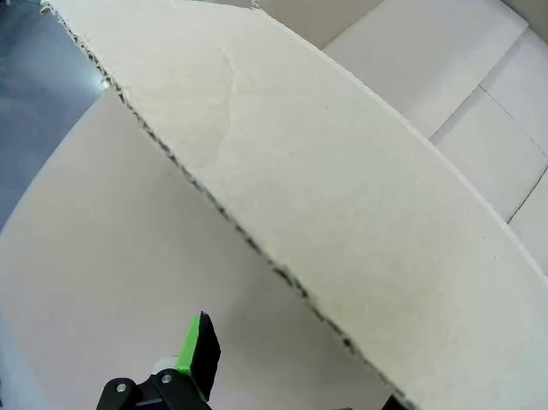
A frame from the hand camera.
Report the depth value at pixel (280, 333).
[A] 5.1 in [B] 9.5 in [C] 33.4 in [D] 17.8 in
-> [B] 9.5 in
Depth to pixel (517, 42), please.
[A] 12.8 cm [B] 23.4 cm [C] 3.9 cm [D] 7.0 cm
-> [B] 23.4 cm
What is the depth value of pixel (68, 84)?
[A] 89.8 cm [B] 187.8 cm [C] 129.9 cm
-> [C] 129.9 cm
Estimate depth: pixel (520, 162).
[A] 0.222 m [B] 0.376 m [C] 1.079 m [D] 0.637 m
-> [A] 0.222 m
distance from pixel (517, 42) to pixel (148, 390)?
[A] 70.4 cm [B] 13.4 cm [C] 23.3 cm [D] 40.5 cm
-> [D] 40.5 cm
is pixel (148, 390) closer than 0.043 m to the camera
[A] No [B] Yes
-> [A] No
